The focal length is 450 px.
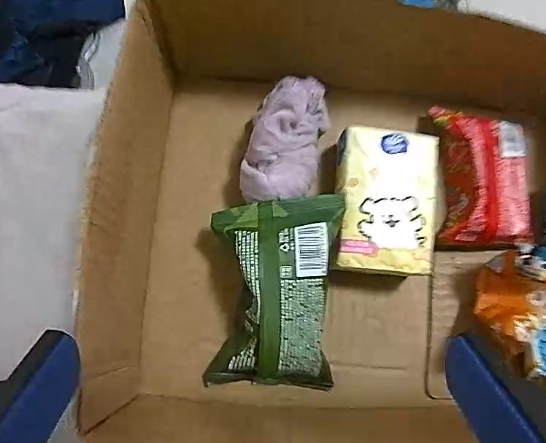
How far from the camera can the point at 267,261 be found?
9.88 inches

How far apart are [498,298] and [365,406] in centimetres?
11.6

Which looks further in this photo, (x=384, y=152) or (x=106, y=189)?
(x=384, y=152)

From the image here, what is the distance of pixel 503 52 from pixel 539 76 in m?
0.044

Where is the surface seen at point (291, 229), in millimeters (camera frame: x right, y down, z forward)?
(11, 4, 256)

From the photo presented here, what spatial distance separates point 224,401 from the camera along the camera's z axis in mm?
280

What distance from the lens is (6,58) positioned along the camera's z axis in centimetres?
60.5

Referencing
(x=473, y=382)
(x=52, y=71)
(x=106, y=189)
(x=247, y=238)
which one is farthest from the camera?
(x=52, y=71)

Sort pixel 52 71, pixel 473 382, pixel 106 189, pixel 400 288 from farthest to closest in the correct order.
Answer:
1. pixel 52 71
2. pixel 400 288
3. pixel 106 189
4. pixel 473 382

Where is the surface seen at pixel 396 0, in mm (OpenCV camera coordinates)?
(74, -130, 234)

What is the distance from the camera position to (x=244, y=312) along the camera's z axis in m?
0.276

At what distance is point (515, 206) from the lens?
0.923 feet

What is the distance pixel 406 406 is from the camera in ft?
0.935

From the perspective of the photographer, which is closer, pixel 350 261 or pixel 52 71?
pixel 350 261

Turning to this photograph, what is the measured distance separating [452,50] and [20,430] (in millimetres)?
307

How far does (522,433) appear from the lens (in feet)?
0.242

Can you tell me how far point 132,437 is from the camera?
19.6 centimetres

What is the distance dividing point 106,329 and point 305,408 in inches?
5.51

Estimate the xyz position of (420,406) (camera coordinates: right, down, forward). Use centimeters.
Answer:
(10.4, 13.1, 28.6)

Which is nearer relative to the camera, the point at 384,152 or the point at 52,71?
the point at 384,152

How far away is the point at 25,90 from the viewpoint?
0.335 meters

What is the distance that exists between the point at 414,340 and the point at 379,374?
3.4 centimetres
